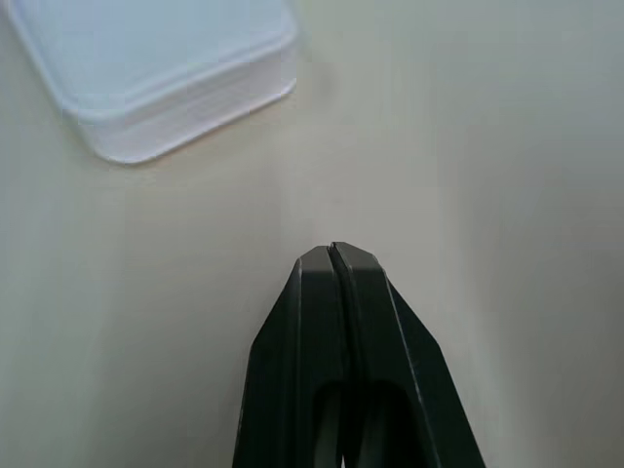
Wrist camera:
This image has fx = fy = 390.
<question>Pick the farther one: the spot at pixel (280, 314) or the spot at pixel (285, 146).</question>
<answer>spot at pixel (285, 146)</answer>
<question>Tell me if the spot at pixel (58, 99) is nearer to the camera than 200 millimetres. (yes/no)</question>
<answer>yes</answer>
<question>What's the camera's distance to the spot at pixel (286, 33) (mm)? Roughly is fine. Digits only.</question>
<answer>115</answer>
